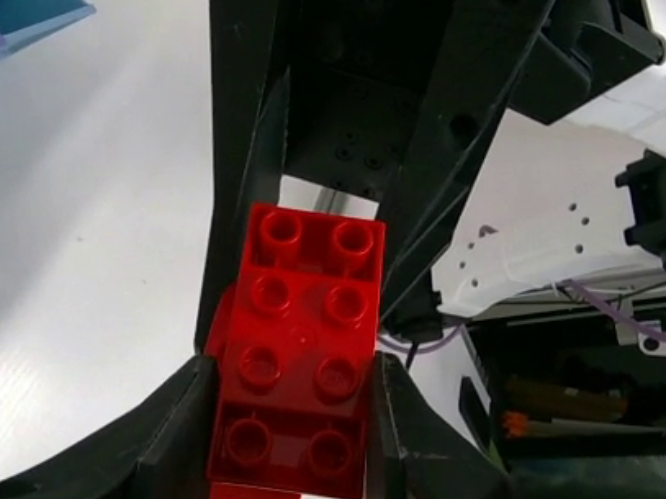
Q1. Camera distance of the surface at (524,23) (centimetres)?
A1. 15.2

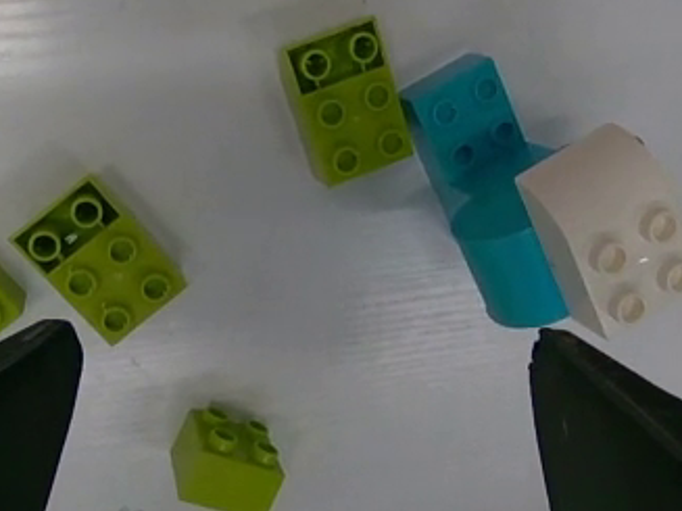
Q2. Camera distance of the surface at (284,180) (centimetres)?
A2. 28.0

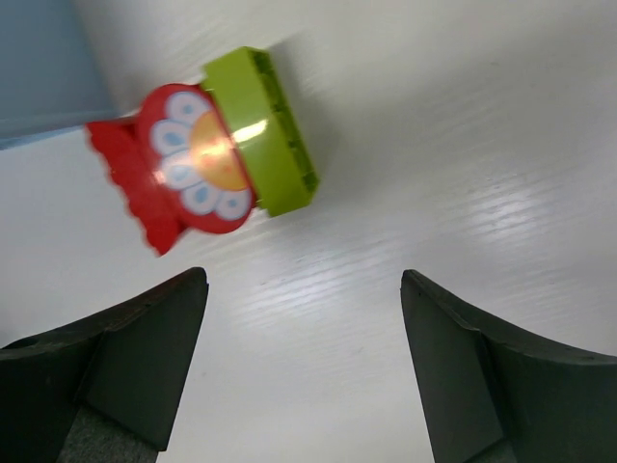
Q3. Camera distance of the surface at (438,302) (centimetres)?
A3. 10.6

